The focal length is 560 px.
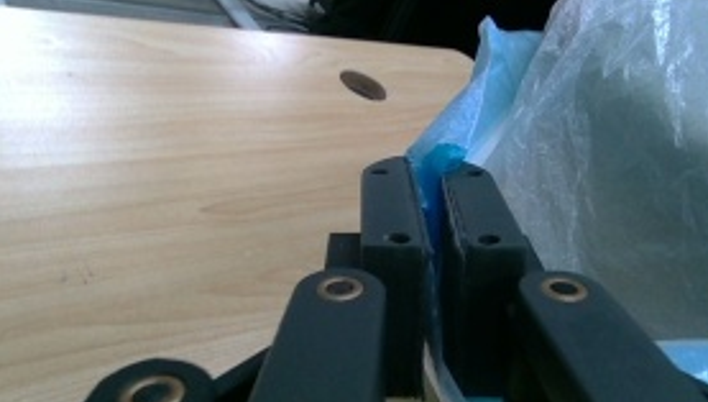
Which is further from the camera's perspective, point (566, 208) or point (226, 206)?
point (226, 206)

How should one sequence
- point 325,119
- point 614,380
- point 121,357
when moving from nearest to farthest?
point 614,380 < point 121,357 < point 325,119

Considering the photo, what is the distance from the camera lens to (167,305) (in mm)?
266

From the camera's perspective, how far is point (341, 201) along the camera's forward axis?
0.384 metres

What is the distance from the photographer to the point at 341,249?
10.1cm

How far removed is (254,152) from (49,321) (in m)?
0.181

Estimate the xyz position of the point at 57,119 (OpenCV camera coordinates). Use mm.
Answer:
(-170, -47, 331)

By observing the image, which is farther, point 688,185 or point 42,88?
point 42,88

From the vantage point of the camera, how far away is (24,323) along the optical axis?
232 millimetres

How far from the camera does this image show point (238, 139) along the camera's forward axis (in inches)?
15.29

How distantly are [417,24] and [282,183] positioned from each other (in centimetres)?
140.8

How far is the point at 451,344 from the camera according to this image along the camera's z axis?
0.088 m

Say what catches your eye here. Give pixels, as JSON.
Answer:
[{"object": "blue-rimmed film", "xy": [438, 190]}]

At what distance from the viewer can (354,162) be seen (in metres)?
0.427

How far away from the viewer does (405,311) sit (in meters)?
0.085

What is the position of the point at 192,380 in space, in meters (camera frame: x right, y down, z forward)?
(-0.018, 0.020, 0.062)

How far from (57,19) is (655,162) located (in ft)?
1.340
